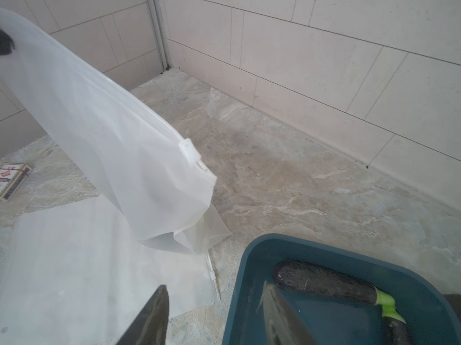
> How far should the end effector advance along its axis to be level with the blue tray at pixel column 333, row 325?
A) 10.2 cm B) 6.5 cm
A) 10.2 cm
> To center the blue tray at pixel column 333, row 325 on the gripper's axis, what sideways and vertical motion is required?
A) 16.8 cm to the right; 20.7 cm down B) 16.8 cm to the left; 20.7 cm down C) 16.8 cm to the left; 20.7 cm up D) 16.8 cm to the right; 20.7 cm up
A) 16.8 cm to the right; 20.7 cm down
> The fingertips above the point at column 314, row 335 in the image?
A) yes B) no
A) yes
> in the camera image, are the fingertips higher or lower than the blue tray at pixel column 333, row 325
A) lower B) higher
B) higher
